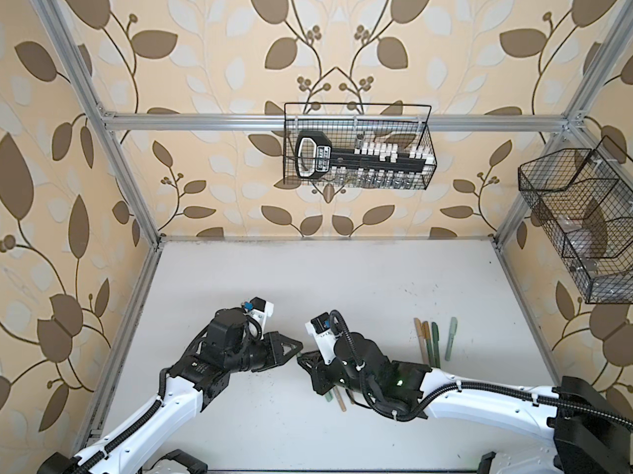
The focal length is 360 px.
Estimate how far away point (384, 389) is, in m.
0.597
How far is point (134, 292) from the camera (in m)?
1.171
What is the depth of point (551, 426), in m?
0.435
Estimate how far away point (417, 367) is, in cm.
59.7
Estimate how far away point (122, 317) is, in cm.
110.6
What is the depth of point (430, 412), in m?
0.557
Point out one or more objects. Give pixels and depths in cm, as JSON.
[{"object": "side wire basket", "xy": [622, 241], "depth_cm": 74.3}]
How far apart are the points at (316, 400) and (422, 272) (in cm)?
51.5
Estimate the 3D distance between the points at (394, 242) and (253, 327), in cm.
68.8
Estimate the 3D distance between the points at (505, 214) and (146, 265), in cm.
120.8
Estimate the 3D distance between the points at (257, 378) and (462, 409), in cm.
53.9
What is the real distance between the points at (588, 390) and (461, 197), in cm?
80.3
